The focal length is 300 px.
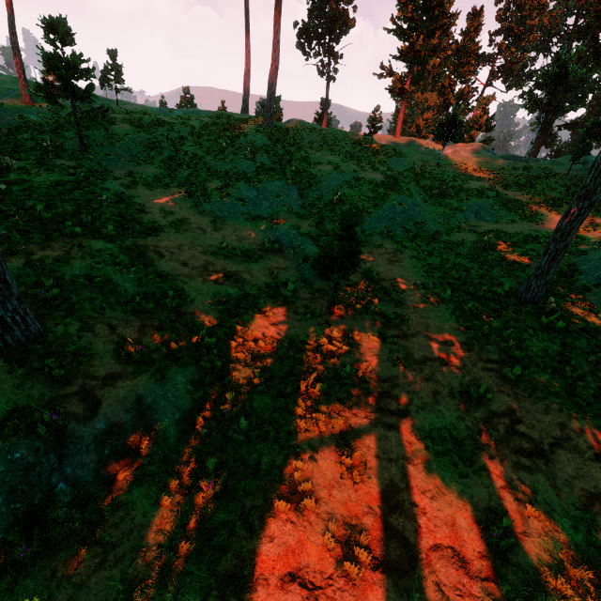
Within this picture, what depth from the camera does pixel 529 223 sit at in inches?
736

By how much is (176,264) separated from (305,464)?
8280 millimetres

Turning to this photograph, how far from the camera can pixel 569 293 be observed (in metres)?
11.9

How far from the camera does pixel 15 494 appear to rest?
4.57 metres

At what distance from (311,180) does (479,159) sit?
2482 cm

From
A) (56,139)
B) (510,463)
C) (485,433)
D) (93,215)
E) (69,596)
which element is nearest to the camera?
(69,596)

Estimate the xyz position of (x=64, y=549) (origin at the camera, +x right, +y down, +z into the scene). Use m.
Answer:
(-3.44, 3.63, 4.38)

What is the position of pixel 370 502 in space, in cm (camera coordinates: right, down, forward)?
(128, 371, 551)

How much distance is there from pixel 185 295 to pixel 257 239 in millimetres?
5722

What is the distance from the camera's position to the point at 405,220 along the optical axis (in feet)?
59.3

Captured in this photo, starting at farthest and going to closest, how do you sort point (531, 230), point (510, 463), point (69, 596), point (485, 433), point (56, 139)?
point (56, 139) → point (531, 230) → point (485, 433) → point (510, 463) → point (69, 596)

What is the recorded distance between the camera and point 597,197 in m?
9.55

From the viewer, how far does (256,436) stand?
6184mm

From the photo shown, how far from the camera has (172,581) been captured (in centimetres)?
420

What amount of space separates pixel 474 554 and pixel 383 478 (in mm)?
1724

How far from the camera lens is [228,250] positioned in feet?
41.3

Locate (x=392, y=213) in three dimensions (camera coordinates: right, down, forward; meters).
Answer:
(5.56, -5.23, 18.08)

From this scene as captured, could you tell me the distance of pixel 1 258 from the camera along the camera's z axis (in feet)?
18.3

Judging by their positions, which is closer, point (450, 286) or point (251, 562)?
point (251, 562)

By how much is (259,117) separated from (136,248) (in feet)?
87.9

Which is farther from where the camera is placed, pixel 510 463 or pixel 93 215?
pixel 93 215

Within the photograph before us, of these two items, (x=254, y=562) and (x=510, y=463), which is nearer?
(x=254, y=562)

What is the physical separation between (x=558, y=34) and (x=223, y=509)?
85933mm
